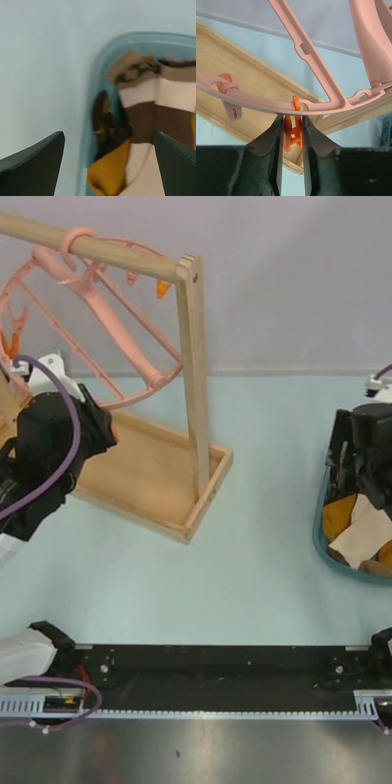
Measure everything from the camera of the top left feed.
Estimate how far the blue tub at (98, 61) sits to the left or right of the gripper tips. In m, please. Number only. Count right as positive. -0.018
Is the socks at (155, 117) to your left, gripper-wise? Write 1 for yes and 0 for no. 0
How far should the end effector advance along its axis to be level with the blue tub at (98, 61) (m)? Number only. 0.180
